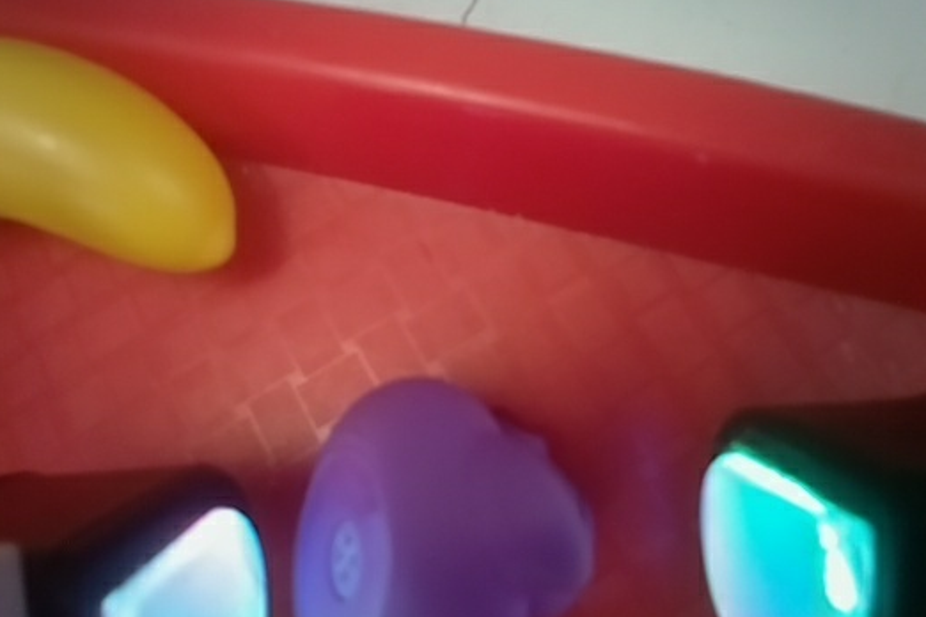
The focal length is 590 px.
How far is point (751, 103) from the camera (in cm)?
6.4
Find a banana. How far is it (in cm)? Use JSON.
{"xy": [62, 149], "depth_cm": 6.1}
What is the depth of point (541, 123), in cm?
6.6
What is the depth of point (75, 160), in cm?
6.2
